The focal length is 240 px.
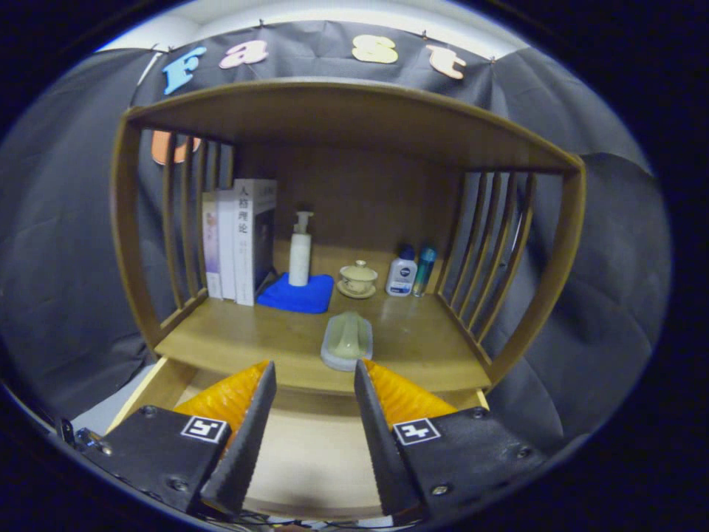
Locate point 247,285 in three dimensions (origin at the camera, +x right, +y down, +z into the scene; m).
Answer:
(-0.199, 0.042, 0.411)

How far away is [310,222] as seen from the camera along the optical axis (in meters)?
0.52

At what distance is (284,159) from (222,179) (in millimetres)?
146

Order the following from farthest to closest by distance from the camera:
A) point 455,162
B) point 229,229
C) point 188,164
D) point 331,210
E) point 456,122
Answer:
point 331,210 → point 455,162 → point 229,229 → point 188,164 → point 456,122

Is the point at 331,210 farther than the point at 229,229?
Yes

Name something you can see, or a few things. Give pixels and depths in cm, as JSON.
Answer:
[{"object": "slim teal bottle", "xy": [425, 270], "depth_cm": 55.5}, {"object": "cream lidded ceramic cup", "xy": [357, 279], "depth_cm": 49.1}, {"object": "folded blue cloth", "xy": [295, 293], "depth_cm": 46.4}, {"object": "brown wooden cabinet", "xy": [352, 125], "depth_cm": 29.3}, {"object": "white pump bottle", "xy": [300, 250], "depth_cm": 50.0}]

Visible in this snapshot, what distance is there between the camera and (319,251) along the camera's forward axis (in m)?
0.55

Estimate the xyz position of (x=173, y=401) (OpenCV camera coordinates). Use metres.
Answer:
(-0.283, 0.258, 0.235)

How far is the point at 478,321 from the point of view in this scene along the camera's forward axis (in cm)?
41.0

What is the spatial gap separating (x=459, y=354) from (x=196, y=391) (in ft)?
1.55

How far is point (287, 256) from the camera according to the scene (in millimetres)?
555

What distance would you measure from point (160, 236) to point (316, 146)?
0.82 m

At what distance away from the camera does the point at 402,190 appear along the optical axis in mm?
506

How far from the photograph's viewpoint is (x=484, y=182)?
393 millimetres

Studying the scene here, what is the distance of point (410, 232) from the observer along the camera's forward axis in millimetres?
545

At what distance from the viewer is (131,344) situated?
720 mm

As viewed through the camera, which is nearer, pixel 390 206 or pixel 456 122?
pixel 456 122

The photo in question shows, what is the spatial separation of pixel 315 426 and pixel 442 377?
0.715 feet
